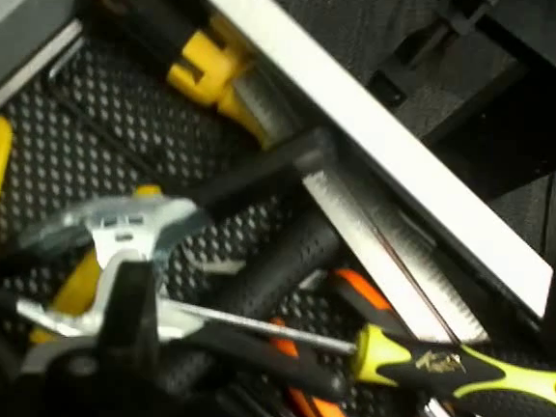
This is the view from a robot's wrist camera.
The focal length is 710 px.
distance camera to the yellow-and-black screwdriver seen at (x=464, y=377) = 344 mm.
camera depth of pixel (x=402, y=328) = 357 mm.
pixel (x=377, y=341) camera distance = 348 mm.
